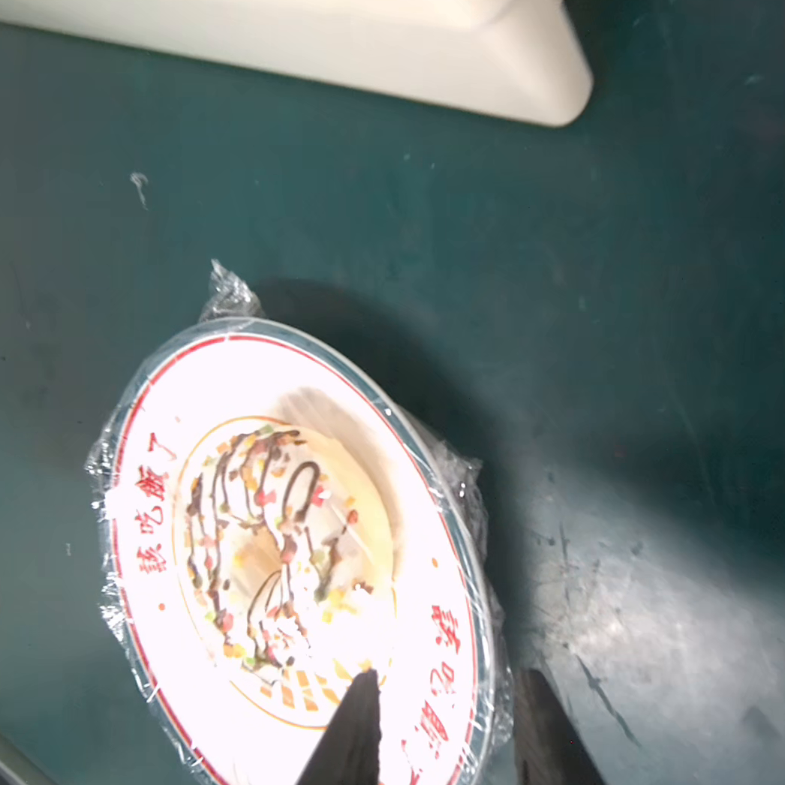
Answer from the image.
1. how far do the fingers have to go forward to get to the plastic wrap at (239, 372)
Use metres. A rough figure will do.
0.09 metres in the pointing direction.
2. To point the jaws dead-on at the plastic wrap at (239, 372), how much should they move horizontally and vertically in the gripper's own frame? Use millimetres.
Shift 65 millimetres left and 29 millimetres up.
